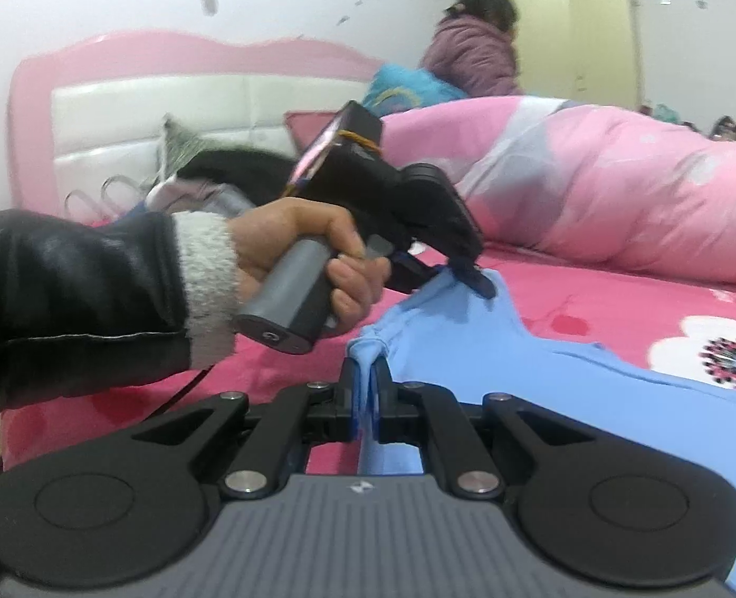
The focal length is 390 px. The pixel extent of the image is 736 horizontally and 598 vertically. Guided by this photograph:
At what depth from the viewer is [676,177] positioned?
1.460ft

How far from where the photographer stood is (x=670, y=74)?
1.522 metres

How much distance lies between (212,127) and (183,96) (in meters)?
0.140

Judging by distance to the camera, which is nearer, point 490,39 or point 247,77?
point 490,39

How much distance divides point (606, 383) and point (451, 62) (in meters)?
0.867

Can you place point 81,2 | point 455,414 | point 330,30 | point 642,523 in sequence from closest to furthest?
point 642,523
point 455,414
point 81,2
point 330,30

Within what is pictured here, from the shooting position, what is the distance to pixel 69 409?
0.270 meters

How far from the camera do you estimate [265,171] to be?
57.4 centimetres

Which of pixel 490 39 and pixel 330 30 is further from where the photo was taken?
pixel 330 30

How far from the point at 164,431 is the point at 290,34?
156.6 cm

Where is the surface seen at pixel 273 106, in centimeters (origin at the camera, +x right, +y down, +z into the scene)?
(-32.5, -65.9, 121.5)

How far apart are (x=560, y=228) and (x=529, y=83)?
5.715ft

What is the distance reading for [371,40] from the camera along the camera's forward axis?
4.956ft

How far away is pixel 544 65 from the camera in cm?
171.1

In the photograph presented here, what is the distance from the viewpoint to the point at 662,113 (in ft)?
5.215

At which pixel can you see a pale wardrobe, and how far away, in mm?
(598, 31), 1454 mm

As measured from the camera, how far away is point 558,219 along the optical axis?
54.9 centimetres

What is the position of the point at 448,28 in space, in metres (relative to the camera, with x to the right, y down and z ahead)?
(0.220, -0.717, 0.858)

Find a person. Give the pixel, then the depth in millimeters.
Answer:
[476, 47], 814 millimeters

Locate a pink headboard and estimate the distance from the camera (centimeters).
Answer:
(170, 84), 93.7 centimeters

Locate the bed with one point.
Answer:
(619, 311)
